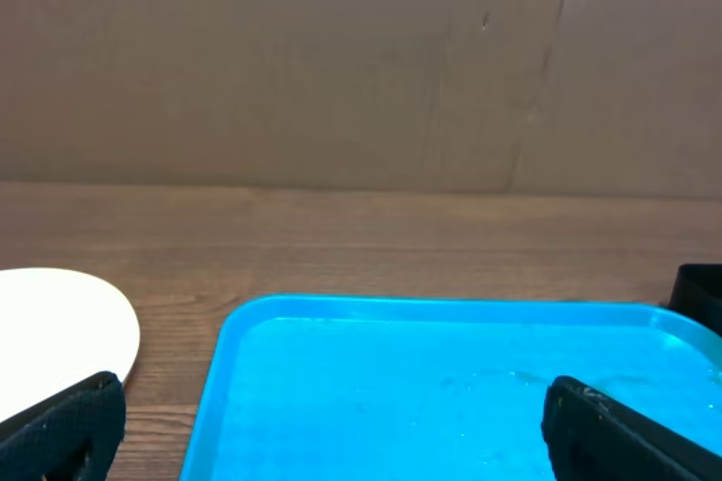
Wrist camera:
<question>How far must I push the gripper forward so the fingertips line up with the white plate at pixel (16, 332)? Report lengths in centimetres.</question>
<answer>It's 19.2 centimetres.</answer>
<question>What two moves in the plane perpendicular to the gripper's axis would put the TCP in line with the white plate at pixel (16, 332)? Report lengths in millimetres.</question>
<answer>It's 242 millimetres left and 133 millimetres down in the gripper's frame.</answer>
